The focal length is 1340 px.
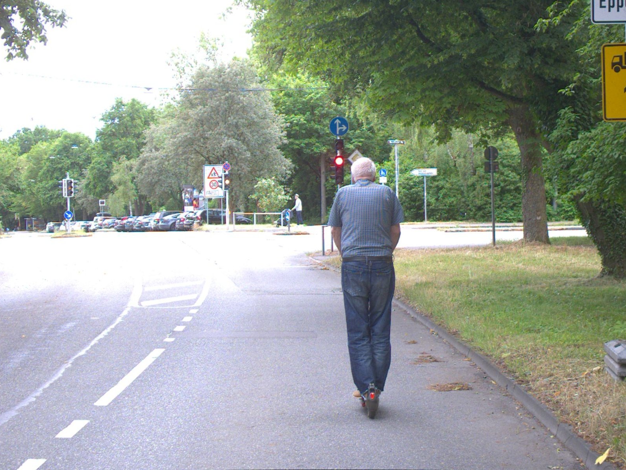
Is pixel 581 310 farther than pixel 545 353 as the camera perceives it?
Yes

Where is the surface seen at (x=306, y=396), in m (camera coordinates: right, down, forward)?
(-0.05, 1.32, 11.04)

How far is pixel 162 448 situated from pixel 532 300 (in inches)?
405

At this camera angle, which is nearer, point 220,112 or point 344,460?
point 344,460

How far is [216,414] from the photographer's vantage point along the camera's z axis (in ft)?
33.0

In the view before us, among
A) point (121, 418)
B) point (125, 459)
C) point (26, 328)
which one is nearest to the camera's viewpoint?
point (125, 459)

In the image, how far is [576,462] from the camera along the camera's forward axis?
8181 mm

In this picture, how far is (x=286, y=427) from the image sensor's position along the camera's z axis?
947 centimetres

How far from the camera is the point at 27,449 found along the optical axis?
28.0 ft

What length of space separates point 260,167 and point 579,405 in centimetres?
7032

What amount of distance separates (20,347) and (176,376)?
3225 millimetres

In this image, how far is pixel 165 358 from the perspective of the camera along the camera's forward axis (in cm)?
1389

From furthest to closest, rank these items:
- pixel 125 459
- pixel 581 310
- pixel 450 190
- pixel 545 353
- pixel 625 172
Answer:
pixel 450 190
pixel 581 310
pixel 625 172
pixel 545 353
pixel 125 459

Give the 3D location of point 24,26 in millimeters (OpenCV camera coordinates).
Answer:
(-4809, -3437, 22340)

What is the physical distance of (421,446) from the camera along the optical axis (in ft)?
28.4

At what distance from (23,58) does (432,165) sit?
50.4 metres

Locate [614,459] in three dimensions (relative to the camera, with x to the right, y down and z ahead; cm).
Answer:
(173, 128, 770)

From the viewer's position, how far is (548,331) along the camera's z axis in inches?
582

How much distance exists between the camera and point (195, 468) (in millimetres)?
7983

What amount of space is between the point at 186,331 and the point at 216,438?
8.04 metres

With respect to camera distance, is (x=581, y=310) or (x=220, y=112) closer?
(x=581, y=310)

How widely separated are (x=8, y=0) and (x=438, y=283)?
9.21 meters

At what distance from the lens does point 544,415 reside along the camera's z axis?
9.81 metres
